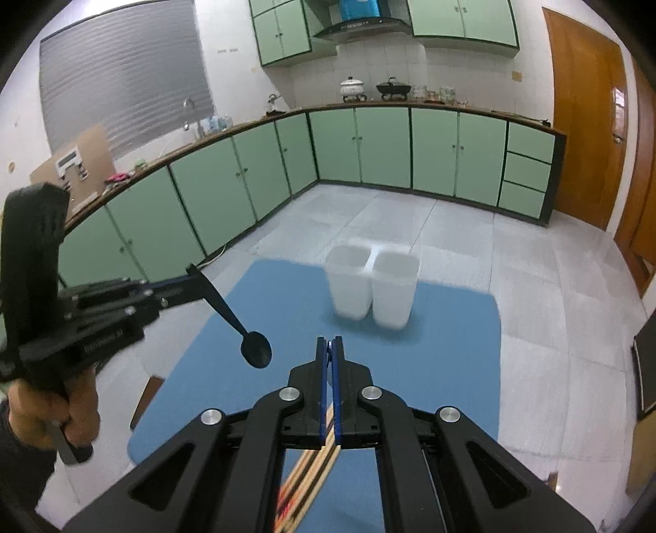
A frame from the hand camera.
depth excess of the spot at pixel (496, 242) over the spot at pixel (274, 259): 0.73 m
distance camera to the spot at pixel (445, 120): 1.40 m
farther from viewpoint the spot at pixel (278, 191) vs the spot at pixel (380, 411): the spot at pixel (278, 191)
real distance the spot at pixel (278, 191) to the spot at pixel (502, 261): 1.73 m
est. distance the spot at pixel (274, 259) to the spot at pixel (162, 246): 1.06 m
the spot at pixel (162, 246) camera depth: 1.26 m
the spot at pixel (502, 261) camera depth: 1.23 m
